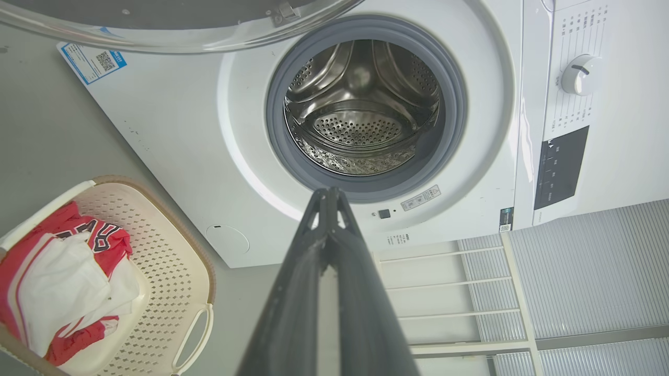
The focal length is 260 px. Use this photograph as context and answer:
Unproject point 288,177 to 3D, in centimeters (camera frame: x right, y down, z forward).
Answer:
(-9.3, -0.4, 53.2)

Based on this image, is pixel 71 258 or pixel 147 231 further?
pixel 147 231

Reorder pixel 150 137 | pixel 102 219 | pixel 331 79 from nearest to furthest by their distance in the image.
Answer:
1. pixel 102 219
2. pixel 150 137
3. pixel 331 79

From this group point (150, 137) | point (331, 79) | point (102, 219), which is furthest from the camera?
point (331, 79)

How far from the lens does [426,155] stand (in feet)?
1.61

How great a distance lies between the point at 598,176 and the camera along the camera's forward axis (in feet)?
1.59

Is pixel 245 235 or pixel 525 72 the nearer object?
pixel 525 72

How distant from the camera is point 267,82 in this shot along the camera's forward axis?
1.423 feet

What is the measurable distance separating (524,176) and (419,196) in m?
0.19

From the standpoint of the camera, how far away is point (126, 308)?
42.6cm

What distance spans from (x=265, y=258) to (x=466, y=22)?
2.101 feet

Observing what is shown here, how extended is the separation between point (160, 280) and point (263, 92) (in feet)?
1.38

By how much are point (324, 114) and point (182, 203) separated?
0.50m

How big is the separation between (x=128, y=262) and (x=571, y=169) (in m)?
0.83

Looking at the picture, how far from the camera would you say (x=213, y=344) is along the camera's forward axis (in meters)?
0.65

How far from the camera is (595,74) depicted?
1.162ft

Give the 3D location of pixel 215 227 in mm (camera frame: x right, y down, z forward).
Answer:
(-289, 119, 627)

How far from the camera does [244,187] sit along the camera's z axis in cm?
54.1

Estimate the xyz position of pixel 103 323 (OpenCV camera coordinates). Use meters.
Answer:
(-0.362, 0.228, 0.386)

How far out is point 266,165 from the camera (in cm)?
52.0

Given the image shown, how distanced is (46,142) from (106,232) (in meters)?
0.19

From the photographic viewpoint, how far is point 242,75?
0.43m

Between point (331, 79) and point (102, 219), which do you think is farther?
point (331, 79)
